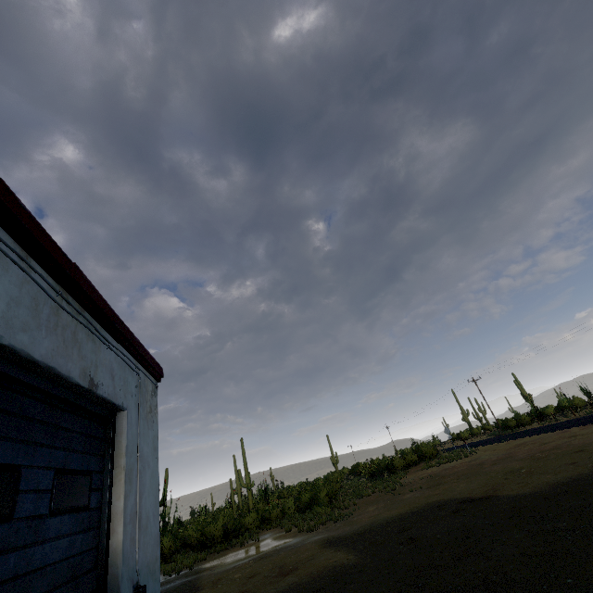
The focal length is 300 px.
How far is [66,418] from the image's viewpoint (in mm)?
2818

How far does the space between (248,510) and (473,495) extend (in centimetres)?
4110

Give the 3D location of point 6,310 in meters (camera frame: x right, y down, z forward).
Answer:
(-2.02, 0.10, 2.06)

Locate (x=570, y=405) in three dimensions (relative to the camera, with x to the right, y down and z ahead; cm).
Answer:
(3578, 1423, 3875)

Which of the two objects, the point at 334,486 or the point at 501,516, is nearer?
the point at 501,516

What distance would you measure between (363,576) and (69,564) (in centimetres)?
654

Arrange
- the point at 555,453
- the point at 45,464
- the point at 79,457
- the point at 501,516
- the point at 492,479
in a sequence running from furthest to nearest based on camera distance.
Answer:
the point at 555,453 → the point at 492,479 → the point at 501,516 → the point at 79,457 → the point at 45,464

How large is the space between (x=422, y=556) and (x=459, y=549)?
2.70ft

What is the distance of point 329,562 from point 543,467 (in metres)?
10.0

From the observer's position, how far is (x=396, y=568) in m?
6.57

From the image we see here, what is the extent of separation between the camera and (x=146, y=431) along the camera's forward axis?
14.5 feet

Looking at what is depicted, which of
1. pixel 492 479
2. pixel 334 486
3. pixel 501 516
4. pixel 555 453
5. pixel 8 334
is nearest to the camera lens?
pixel 8 334

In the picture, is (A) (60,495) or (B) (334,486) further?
(B) (334,486)

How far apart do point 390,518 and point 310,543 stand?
10.8 feet

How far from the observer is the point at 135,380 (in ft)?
14.1

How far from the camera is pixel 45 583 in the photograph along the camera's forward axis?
2238mm

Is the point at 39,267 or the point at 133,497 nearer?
the point at 39,267

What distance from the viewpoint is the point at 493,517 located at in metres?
7.98

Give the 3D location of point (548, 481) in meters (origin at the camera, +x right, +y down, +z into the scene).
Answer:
(8.23, 6.05, 9.70)

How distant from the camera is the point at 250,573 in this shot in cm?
1031

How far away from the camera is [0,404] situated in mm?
2096

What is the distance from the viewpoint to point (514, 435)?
29.8 meters

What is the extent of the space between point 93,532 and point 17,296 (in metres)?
2.46
